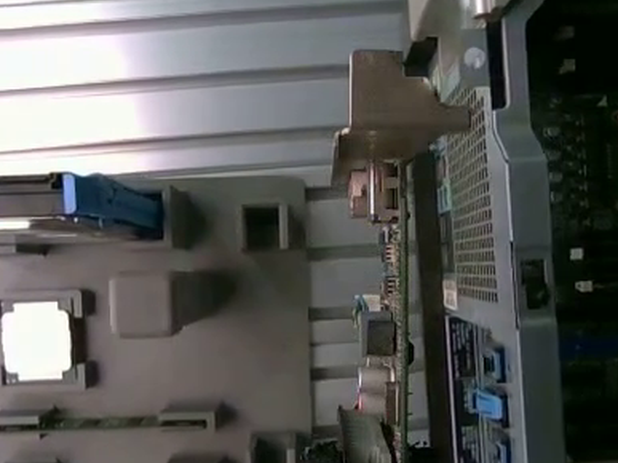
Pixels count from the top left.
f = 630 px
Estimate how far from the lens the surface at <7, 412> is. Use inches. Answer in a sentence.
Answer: The surface at <7, 412> is at a depth of 15.8 inches.
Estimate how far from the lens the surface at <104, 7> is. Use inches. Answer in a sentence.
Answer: The surface at <104, 7> is at a depth of 17.1 inches.
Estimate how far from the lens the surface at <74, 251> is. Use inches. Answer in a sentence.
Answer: The surface at <74, 251> is at a depth of 16.5 inches.
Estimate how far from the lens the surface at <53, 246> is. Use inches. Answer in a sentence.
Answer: The surface at <53, 246> is at a depth of 16.4 inches.
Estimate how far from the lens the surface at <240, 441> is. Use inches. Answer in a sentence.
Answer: The surface at <240, 441> is at a depth of 16.1 inches.
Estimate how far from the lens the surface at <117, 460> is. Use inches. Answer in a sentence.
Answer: The surface at <117, 460> is at a depth of 16.1 inches.
